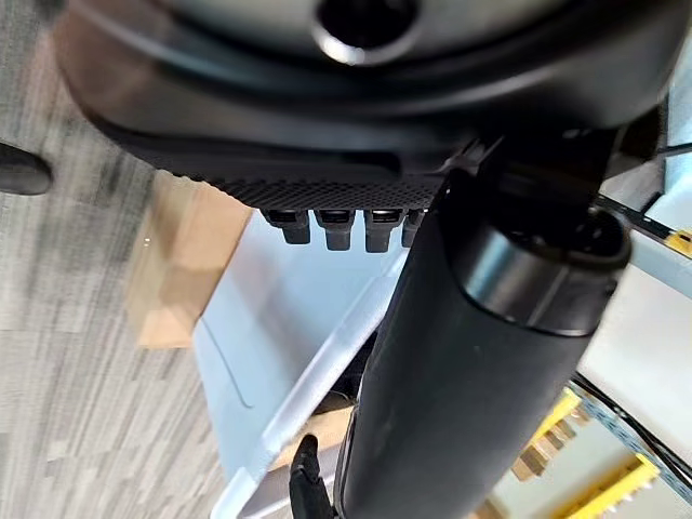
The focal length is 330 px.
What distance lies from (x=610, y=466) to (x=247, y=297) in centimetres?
146.3

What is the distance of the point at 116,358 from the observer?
2.375 ft

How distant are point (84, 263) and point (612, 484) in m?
1.705

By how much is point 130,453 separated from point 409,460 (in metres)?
1.186

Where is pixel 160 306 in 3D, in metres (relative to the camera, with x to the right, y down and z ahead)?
(-0.312, 0.050, 0.507)

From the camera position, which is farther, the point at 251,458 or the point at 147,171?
the point at 147,171

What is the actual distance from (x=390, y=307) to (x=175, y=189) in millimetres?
508

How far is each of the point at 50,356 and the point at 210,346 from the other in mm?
400

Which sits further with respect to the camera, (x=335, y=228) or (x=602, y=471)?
(x=602, y=471)

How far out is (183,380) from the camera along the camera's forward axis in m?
0.864

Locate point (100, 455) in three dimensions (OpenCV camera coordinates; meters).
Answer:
(-0.705, 0.485, 0.877)

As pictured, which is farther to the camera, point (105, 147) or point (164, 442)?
point (164, 442)

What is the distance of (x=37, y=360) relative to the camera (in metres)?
0.636

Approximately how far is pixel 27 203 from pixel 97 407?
0.527m

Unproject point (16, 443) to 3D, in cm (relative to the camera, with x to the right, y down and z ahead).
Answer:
(-78.1, 38.1, 72.2)

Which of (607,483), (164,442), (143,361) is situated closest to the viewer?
(143,361)

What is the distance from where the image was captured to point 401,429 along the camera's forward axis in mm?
71

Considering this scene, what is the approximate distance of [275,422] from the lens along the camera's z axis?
0.354 metres

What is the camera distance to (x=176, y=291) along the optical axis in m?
0.505

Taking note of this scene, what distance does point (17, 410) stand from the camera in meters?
0.679

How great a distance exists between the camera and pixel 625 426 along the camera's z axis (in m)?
1.302

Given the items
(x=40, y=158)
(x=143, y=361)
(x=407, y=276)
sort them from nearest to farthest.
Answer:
1. (x=407, y=276)
2. (x=40, y=158)
3. (x=143, y=361)

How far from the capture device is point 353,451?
89 mm
